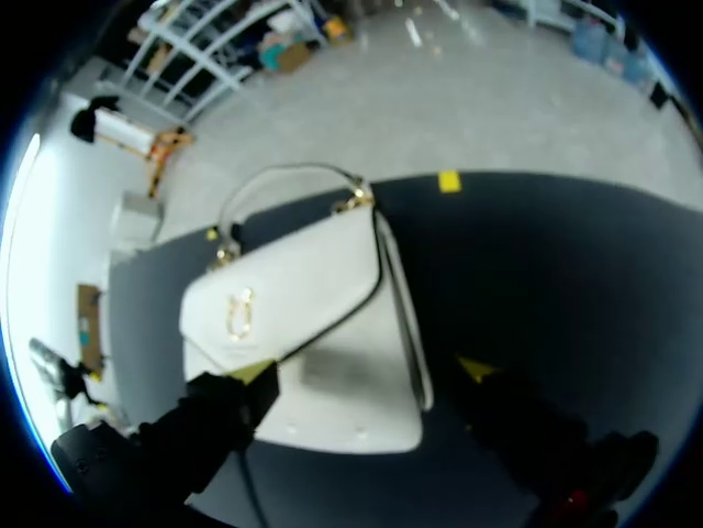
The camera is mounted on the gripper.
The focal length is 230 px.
the white leather flap handbag at (309, 331) depth value - 11.1 cm
distance camera to the spot at (304, 123) - 123.3 cm
range the white leather flap handbag at (309, 331) to the spot at (334, 359) - 1.8 cm
the spot at (370, 328) distance from viewpoint - 10.3 cm
depth reading for the spot at (235, 233) - 23.0 cm
distance from the spot at (230, 209) to the spot at (492, 362) - 31.0 cm
